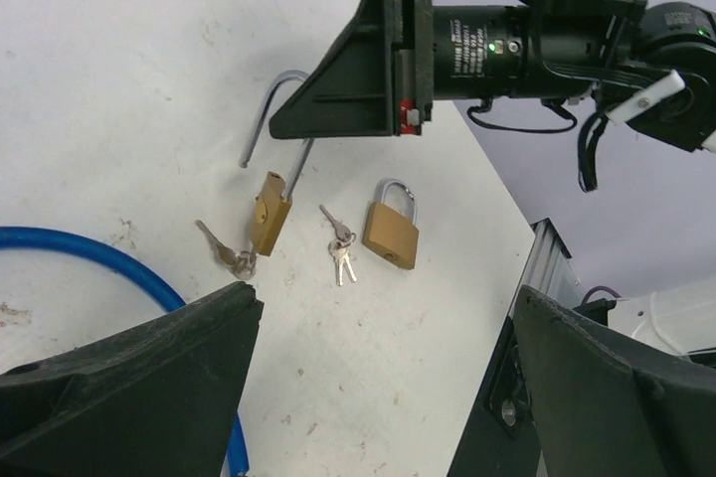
Trading the positions of the lock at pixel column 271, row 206 and the brass padlock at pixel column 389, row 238, which of them, the lock or the brass padlock, moves to the right?
the lock

If the arm adds an item to the right end of the row formed by the lock and the brass padlock, which one does it go next to, the brass padlock or the lock?
the brass padlock

